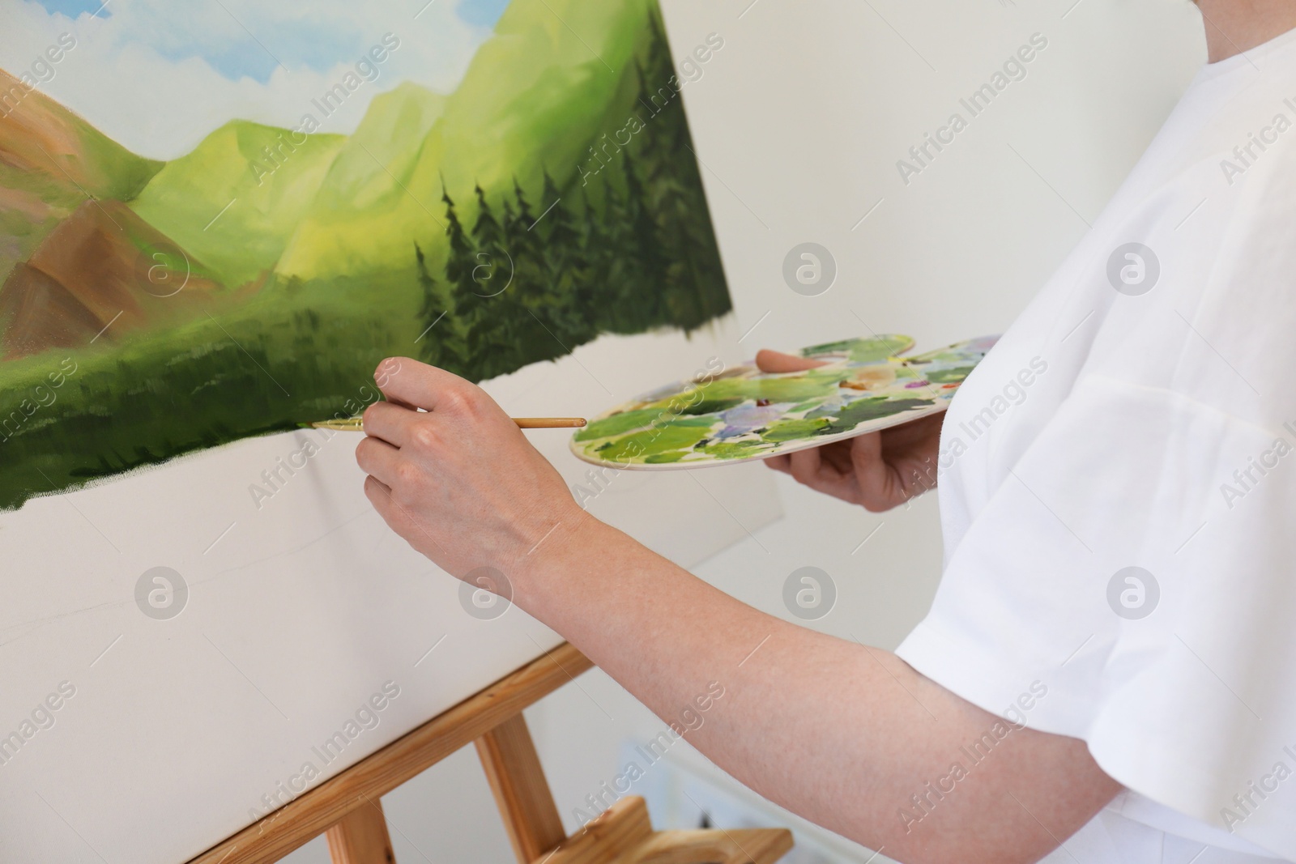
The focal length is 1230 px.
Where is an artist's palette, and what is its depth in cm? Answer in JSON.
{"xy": [778, 406], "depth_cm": 74.2}
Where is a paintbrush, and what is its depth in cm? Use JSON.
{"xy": [516, 420], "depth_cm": 64.2}
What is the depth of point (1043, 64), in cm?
94.6
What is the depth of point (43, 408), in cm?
61.7
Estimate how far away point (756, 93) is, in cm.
105.8
